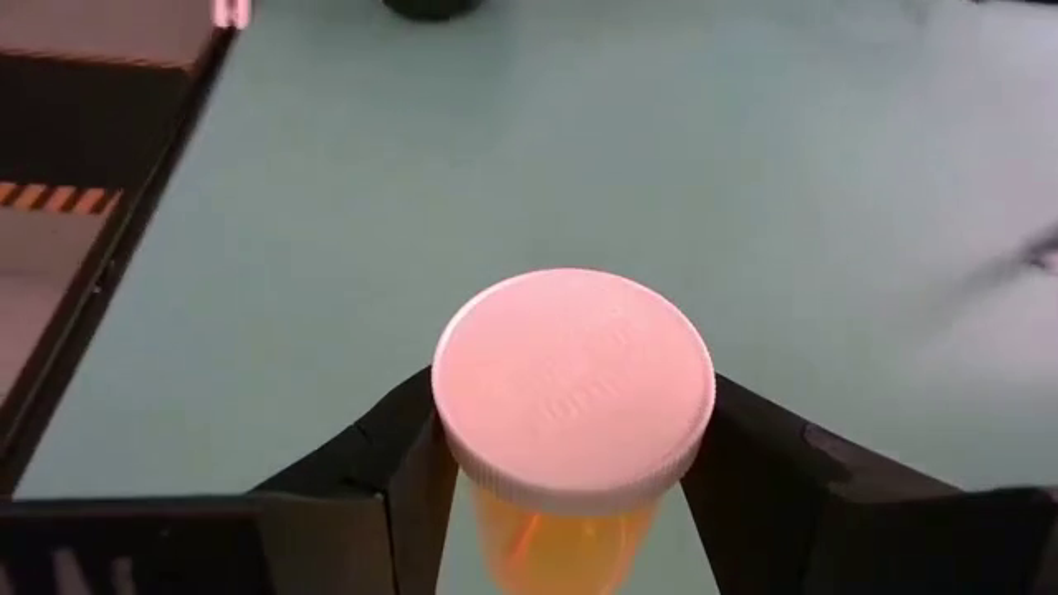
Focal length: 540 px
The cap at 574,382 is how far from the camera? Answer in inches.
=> 3.3 in.
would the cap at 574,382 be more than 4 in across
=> No.
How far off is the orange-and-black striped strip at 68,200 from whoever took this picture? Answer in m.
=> 0.251 m.
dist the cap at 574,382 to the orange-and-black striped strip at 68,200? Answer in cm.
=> 28.5 cm.
